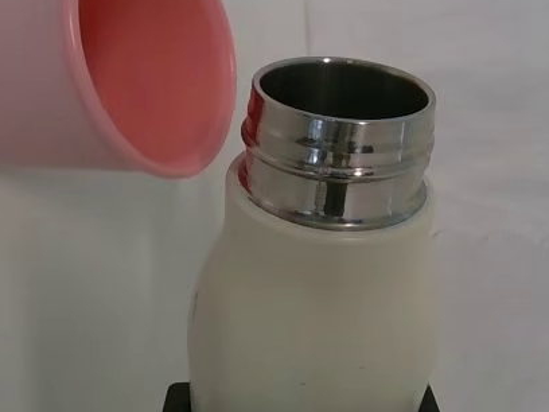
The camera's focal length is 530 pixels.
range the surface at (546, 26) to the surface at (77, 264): 33.1 cm
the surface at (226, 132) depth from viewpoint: 16.6 cm
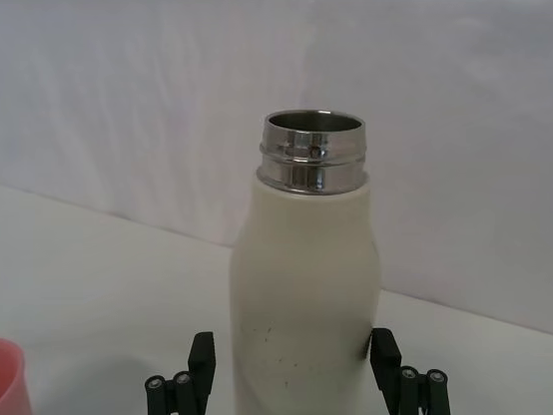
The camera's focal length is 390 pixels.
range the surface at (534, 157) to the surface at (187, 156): 33.8 cm
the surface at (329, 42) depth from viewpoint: 33.7 cm
